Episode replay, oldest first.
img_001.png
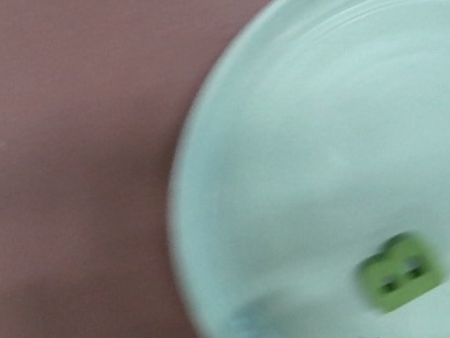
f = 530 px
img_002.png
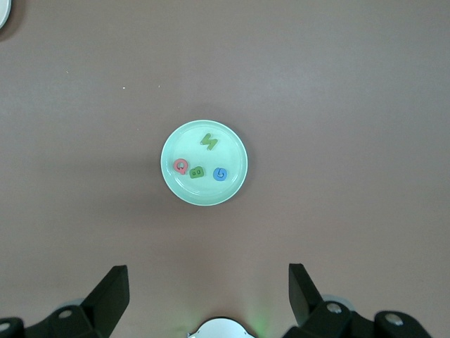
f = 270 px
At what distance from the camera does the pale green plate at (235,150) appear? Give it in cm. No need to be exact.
about 63 centimeters
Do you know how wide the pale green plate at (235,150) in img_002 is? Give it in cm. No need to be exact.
about 20 centimeters
